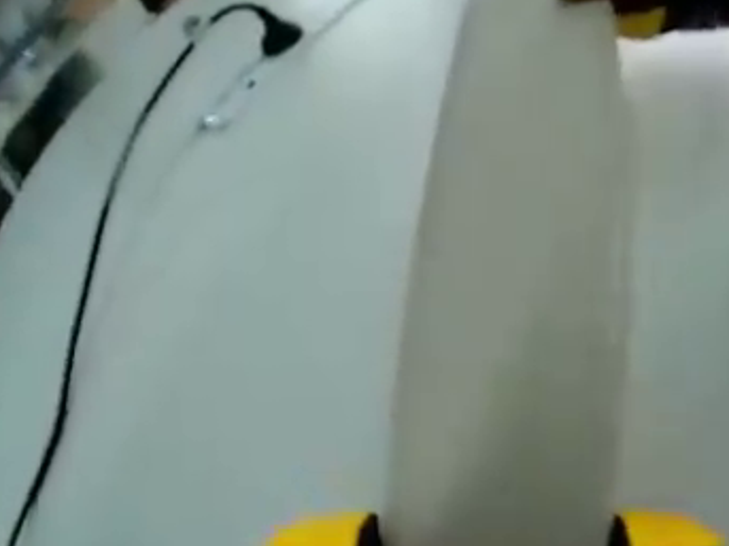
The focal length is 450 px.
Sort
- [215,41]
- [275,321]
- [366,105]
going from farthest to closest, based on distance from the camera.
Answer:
1. [215,41]
2. [366,105]
3. [275,321]

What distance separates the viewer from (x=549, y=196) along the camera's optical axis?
101 mm

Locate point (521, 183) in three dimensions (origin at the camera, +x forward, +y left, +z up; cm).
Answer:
(10.5, -3.8, 2.3)

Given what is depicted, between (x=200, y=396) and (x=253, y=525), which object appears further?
(x=200, y=396)

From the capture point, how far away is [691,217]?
133mm

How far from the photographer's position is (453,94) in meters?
0.131

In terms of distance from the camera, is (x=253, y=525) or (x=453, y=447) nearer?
(x=453, y=447)

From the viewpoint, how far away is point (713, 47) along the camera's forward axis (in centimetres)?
17.0

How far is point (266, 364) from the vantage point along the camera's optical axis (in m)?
0.183

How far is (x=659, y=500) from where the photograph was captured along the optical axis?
0.320ft

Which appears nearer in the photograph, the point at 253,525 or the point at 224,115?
the point at 253,525

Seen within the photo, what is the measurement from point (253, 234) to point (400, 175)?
80 mm

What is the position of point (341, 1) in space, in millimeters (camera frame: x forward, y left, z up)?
(343, 38, 238)

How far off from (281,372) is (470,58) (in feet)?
0.447

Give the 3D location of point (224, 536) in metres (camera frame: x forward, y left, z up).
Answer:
(0.156, 0.066, -0.103)

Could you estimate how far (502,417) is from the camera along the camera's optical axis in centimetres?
9.2

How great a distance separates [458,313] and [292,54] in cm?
29.0

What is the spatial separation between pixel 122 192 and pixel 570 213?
1.162 ft

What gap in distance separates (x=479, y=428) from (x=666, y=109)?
0.172m

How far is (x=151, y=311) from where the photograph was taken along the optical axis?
0.780 feet

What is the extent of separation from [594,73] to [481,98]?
0.034 metres

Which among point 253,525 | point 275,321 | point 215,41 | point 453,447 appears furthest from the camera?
point 215,41

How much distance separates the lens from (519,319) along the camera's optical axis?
0.316 feet
